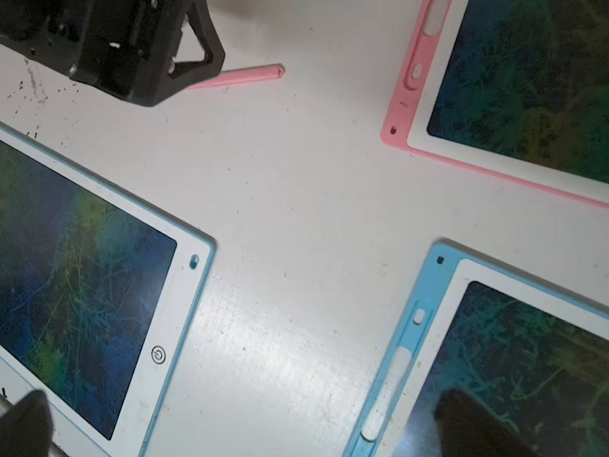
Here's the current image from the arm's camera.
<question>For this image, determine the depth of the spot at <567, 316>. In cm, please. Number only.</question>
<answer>23.4</answer>
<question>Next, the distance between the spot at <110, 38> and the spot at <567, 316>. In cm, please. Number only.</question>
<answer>27.2</answer>
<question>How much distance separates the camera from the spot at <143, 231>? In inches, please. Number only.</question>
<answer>11.5</answer>
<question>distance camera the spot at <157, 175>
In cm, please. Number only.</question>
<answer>28.6</answer>
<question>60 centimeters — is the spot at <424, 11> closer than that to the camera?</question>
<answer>yes</answer>
